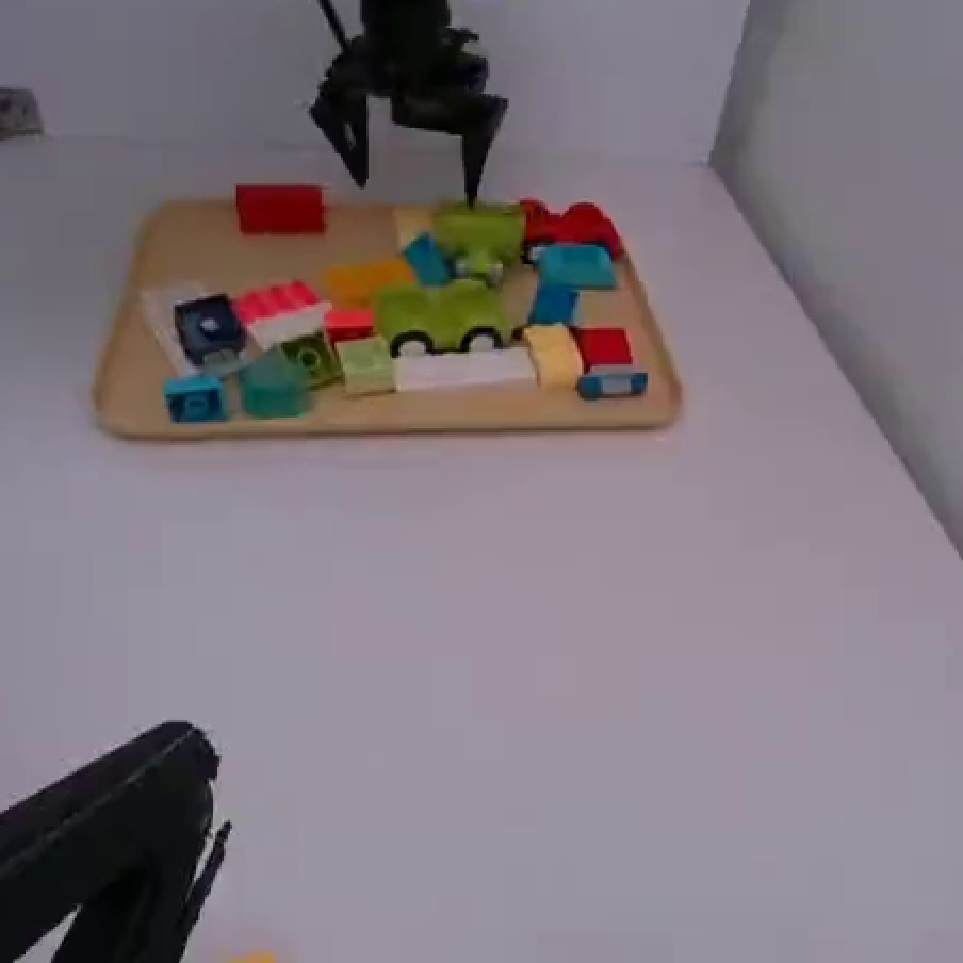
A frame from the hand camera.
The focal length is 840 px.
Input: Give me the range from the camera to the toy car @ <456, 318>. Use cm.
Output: It's roughly 58.3 cm from the lens.
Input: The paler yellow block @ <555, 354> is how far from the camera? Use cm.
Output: It's roughly 58.5 cm from the lens.
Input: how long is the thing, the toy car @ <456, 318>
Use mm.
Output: It's about 87 mm long.
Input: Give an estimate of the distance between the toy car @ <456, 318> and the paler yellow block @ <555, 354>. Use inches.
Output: Straight line: 2.9 in.
